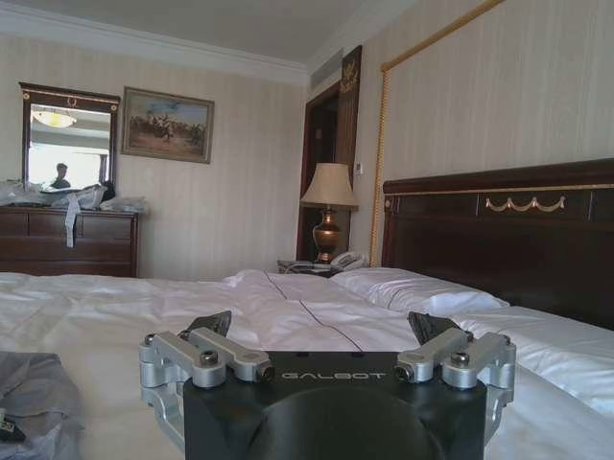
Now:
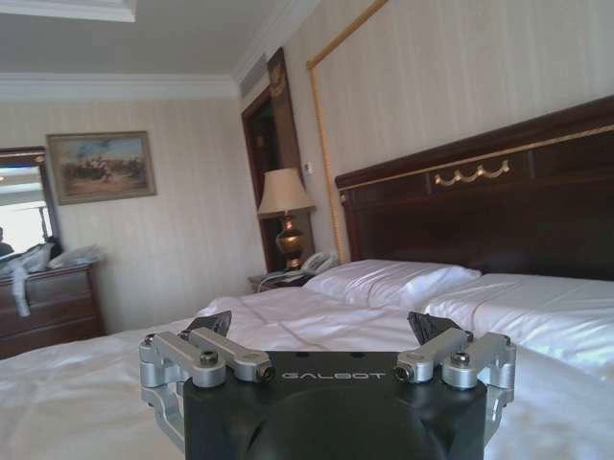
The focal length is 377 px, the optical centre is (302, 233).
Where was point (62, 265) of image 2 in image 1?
[111, 209]
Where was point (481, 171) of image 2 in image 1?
[534, 202]
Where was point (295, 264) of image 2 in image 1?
[325, 257]
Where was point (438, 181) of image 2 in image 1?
[488, 205]
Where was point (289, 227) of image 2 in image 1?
[328, 221]
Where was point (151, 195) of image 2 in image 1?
[204, 163]
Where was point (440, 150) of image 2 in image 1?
[497, 174]
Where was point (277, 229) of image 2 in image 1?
[316, 220]
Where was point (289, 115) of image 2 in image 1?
[353, 113]
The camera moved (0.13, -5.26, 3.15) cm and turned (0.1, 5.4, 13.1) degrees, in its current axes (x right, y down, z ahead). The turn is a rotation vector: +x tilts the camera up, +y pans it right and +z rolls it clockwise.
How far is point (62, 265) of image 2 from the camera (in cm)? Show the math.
Match in image 1: (111, 209)
Lens distortion: small
Corrected for the turn = (111, 209) rotated by (-0.1, -5.4, -13.1) degrees = (64, 259)
Disparity in y = 259 - 265 = -6 px, too small to triangulate
Estimated depth: about 287.7 cm
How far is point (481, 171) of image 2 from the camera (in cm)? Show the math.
Match in image 1: (534, 202)
Lens distortion: small
Corrected for the turn = (534, 202) rotated by (-0.1, -5.4, -13.1) degrees = (476, 159)
Disparity in y = 159 - 171 = -12 px
Pixels from centre = 159 - 233 = -74 px
Depth = (focal length * move down - pixels from centre * move ahead) / disparity = (377 * (-5.26) - (-74) * 3.15) / (-12) = (-1983.02 - (-233.1)) / (-12) = -1749.92 / (-12) = 145.8 cm
